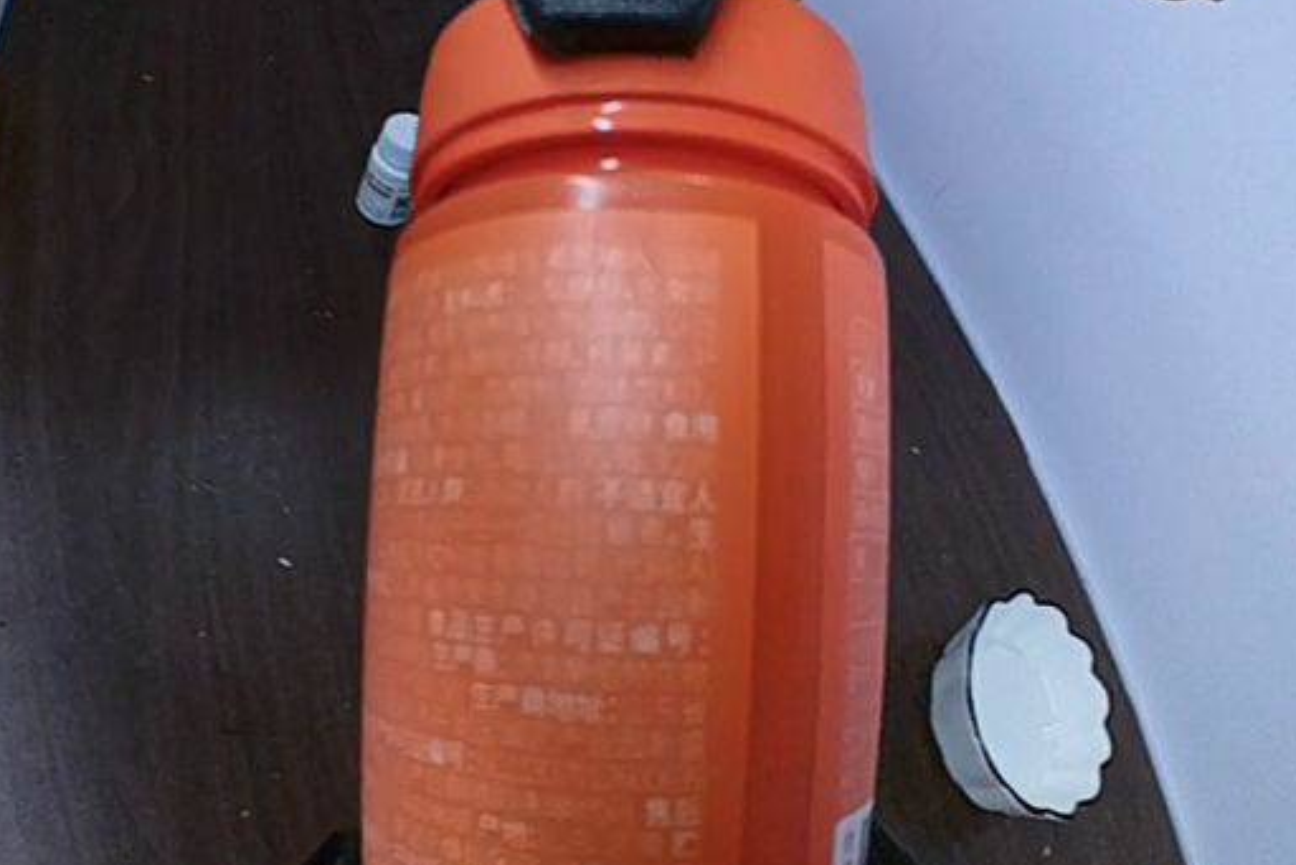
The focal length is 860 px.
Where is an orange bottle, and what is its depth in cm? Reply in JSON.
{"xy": [635, 493], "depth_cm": 6.7}
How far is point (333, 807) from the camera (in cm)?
29.9
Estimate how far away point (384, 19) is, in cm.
55.7
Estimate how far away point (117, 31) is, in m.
0.45
